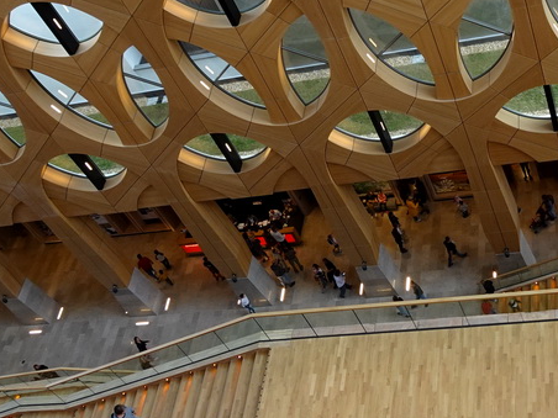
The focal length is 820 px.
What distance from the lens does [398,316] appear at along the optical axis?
14.7 meters

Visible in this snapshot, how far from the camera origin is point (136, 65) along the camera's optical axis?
21376mm

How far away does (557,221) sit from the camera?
2402 cm

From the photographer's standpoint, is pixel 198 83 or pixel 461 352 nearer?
pixel 461 352

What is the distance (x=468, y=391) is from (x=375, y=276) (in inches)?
462

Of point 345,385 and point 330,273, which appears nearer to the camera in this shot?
point 345,385

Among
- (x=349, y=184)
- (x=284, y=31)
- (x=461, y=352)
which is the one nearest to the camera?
(x=461, y=352)

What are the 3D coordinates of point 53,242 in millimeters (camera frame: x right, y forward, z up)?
(-8198, 31796, -1204)

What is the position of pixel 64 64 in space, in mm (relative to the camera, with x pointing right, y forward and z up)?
(-5275, 21331, 3622)

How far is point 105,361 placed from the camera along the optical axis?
26.9 metres

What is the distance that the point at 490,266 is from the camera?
2376cm

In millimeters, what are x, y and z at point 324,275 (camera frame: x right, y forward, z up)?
(1409, 25238, -2026)

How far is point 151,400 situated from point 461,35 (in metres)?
10.5

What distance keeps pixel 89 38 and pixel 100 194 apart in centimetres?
598

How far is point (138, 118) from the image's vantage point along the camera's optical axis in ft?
74.5

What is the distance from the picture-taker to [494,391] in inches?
502

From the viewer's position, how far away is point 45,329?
2913 centimetres

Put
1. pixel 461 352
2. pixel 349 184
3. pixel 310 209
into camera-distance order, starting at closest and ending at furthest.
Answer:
pixel 461 352
pixel 349 184
pixel 310 209

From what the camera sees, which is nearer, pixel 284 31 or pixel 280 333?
pixel 280 333

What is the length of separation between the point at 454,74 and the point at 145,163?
30.7 ft

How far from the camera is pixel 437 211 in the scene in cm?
2631

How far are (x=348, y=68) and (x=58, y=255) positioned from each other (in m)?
16.2

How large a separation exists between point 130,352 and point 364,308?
1395cm
